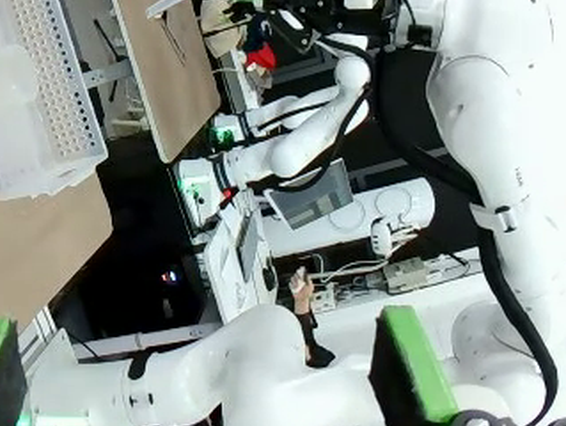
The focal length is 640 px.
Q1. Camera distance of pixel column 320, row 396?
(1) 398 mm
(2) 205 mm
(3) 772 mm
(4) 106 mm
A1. (3)

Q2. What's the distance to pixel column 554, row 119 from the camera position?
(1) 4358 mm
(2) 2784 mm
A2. (1)

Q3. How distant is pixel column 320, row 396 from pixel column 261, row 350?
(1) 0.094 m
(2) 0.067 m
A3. (1)

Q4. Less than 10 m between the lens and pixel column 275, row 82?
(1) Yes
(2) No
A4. (1)

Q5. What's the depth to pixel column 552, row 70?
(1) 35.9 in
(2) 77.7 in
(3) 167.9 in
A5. (3)

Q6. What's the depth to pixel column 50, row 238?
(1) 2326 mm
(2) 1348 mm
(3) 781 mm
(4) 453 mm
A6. (3)

